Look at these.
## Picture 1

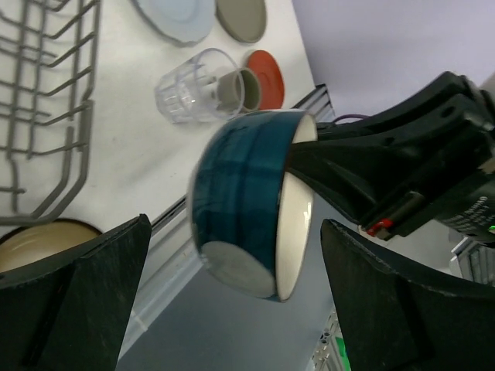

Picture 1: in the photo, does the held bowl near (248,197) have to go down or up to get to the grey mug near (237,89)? up
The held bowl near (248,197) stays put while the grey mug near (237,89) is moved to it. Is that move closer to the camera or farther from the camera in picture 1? closer
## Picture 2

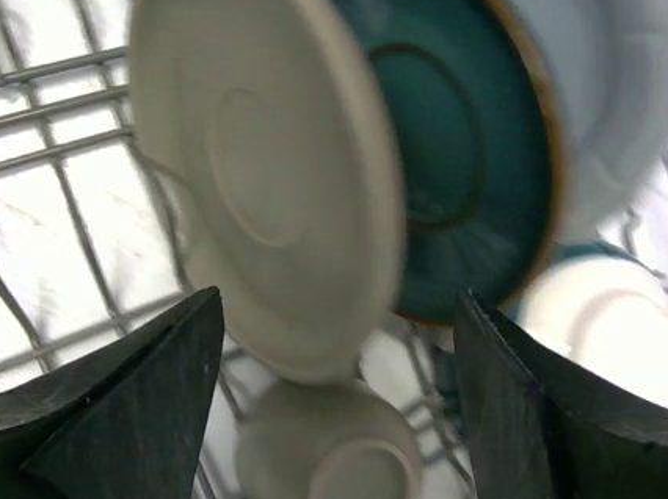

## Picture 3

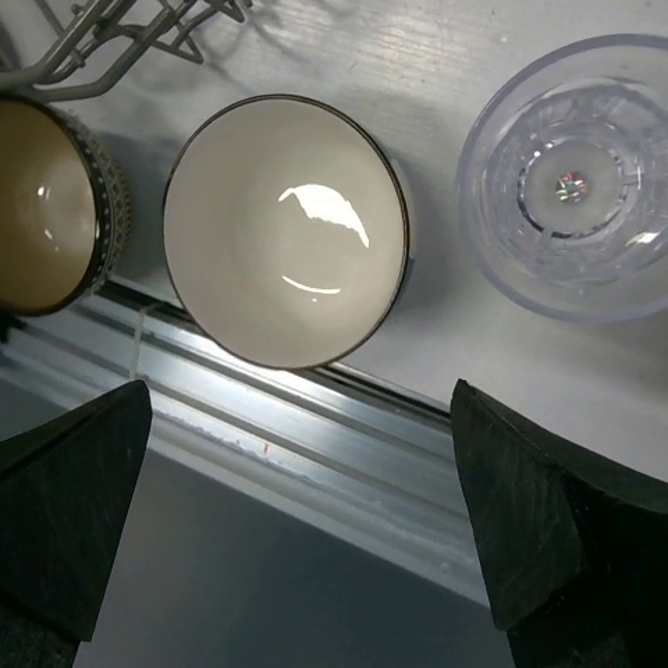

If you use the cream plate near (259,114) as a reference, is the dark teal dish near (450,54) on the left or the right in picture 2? right
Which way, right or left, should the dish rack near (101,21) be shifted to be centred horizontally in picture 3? right
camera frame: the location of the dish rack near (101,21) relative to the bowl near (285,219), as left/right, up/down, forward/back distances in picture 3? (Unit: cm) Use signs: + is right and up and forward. (-6.4, 5.6, -9.1)
